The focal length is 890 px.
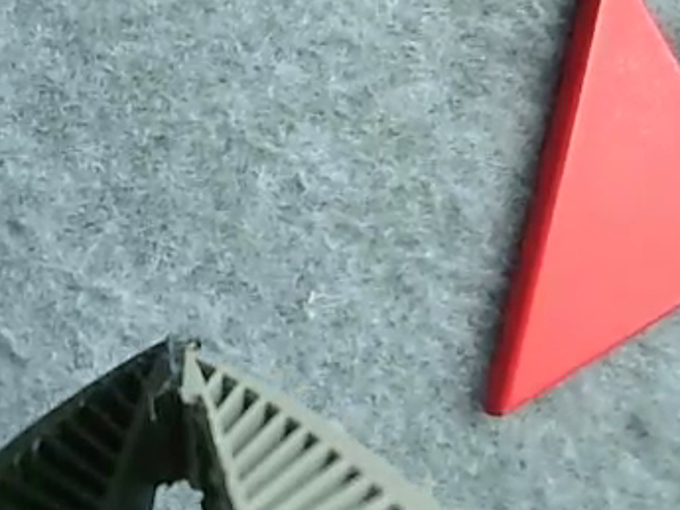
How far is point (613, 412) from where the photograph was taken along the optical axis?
7.26 inches

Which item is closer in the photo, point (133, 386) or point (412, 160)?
point (133, 386)

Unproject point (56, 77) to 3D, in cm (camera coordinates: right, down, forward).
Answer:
(-5.4, -3.4, 16.5)

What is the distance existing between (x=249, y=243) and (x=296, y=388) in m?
0.03

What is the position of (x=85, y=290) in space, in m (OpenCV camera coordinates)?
(-0.047, 0.007, 0.162)

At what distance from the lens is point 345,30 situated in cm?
18.0

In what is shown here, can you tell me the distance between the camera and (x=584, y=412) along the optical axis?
0.18 meters

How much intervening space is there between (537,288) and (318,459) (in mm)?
81

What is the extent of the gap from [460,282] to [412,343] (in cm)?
1.6

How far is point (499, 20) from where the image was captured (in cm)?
18.7

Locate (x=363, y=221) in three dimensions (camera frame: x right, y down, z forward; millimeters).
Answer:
(5, -7, 176)

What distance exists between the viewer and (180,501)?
0.530ft

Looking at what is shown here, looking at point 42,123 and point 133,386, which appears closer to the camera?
point 133,386

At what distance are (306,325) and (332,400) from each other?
15 millimetres

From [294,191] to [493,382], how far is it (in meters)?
0.05

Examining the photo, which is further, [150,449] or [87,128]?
[87,128]

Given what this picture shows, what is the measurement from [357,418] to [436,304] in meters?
0.03

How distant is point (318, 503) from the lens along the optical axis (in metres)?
0.10

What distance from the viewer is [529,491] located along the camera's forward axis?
178 millimetres

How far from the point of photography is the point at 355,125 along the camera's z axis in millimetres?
178

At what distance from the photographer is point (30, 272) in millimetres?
160
